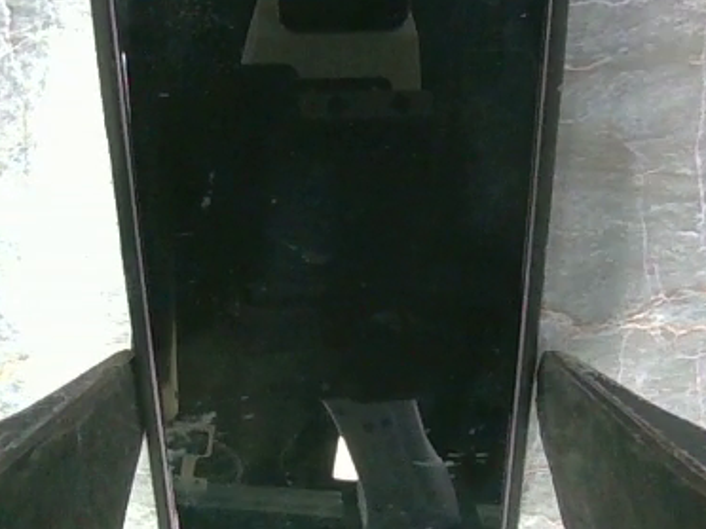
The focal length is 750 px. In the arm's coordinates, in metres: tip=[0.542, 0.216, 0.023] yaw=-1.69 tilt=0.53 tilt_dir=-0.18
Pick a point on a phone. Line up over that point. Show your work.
Phone: at (331, 12)
Spot straight below the gripper: (342, 365)
Offset right in the image ≈ -0.001 m
Offset up in the image ≈ 0.067 m
Image right, in the arm's axes = (cos(yaw), sin(yaw)) = (cos(-1.69), sin(-1.69)) = (-0.119, -0.993)
Image up, in the arm's axes = (-sin(yaw), cos(yaw)) = (0.993, -0.119)
Move = offset right · image right + offset up · image up = -0.001 · (-0.119, -0.993) + 0.067 · (0.993, -0.119) = (0.067, -0.007) m
Goal = tip + move = (0.542, 0.216) + (0.067, -0.007) = (0.609, 0.209) m
Distance to move = √(0.067² + (-0.007)²) = 0.067 m
Lined up already (within 0.02 m)? 0.067 ≥ 0.02, so no
